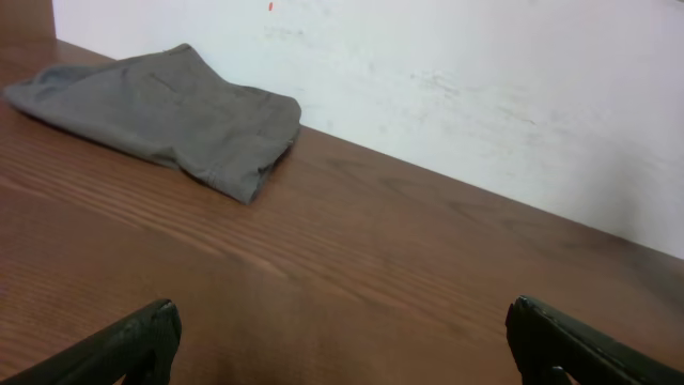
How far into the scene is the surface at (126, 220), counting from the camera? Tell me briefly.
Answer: Maybe 0.314 m.
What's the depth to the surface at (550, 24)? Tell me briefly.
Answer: Approximately 0.486 m.
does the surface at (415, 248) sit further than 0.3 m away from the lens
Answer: Yes.
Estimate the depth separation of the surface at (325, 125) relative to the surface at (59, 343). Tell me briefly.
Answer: 0.388 m behind.
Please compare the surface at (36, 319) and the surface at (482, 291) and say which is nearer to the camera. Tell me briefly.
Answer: The surface at (36, 319) is nearer the lens.
